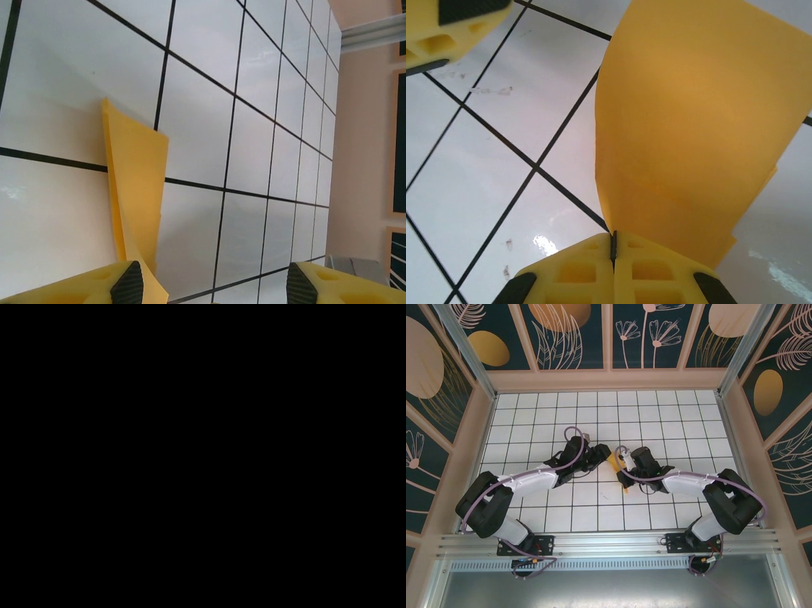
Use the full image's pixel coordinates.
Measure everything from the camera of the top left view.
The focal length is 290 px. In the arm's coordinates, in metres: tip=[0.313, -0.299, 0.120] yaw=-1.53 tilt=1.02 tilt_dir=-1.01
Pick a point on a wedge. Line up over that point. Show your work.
Wedge: pixel (136, 184)
Spot straight below the gripper: (53, 229)
Error right in the image: about 0.055 m
Error up in the image: about 0.023 m
Image right, in the arm's axes = (cos(yaw), sin(yaw)) = (cos(-1.53), sin(-1.53)) = (0.041, -0.999)
Image up, in the arm's axes = (-sin(yaw), cos(yaw)) = (0.999, 0.041)
Move = error right * image right + error up * image up = 0.055 * (0.041, -0.999) + 0.023 * (0.999, 0.041) = (0.025, -0.054) m
Goal = tip + move = (0.313, -0.299) + (0.025, -0.054) = (0.338, -0.353) m
Length of the move = sqrt(0.025^2 + (-0.054)^2) = 0.060 m
Lined up already (within 0.02 m)? 0.060 >= 0.02, so no
